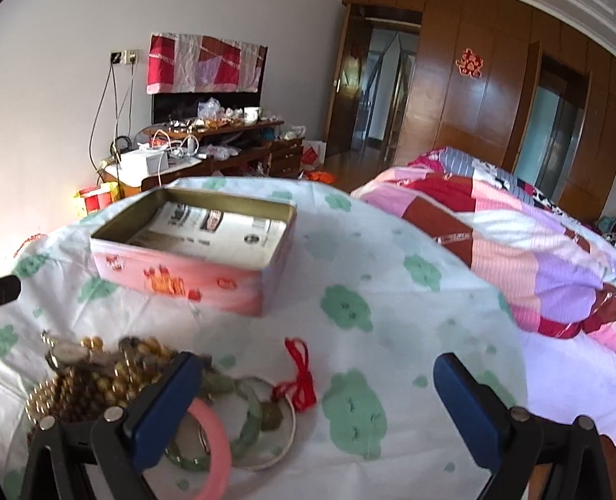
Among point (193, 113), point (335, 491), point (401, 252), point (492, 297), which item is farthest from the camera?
point (193, 113)

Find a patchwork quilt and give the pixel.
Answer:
[528, 256]

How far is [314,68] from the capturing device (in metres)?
2.48

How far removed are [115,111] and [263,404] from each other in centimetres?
162.4

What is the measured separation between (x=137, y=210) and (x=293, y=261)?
0.689ft

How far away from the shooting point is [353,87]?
331.9 centimetres

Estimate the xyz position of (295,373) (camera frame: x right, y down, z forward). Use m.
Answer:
(-0.009, 0.089, 0.189)

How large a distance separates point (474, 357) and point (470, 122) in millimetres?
3045

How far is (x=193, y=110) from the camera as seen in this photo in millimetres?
1465

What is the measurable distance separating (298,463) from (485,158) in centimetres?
320.2

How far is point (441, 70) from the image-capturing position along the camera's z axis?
2.27 meters

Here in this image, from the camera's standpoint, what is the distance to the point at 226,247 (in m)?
0.32

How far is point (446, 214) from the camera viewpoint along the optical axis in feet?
1.98

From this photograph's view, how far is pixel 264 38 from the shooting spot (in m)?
1.73

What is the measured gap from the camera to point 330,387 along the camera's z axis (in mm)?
180

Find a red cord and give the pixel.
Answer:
(301, 383)

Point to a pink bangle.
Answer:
[205,469]

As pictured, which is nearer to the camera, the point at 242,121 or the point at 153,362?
the point at 153,362

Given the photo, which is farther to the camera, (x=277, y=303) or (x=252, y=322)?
(x=277, y=303)

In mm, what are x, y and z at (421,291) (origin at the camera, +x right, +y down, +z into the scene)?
(122, 44, 280)
